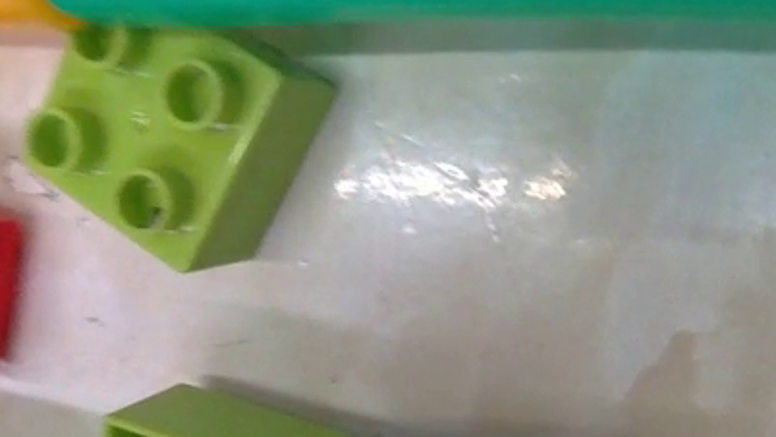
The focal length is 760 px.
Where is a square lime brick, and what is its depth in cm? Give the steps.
Position in the image: (176, 132)
Endpoints: (59, 74), (285, 191)
Span in pixels = sqrt((285 - 59)**2 + (191 - 74)**2) = 254 px
Physical span ~ 3.5 cm
Depth = focal length * physical span / span in pixels = 760 * 3.5 / 254 = 10.5 cm
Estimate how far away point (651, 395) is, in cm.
11.0
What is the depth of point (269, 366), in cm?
12.6
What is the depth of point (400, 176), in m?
0.115
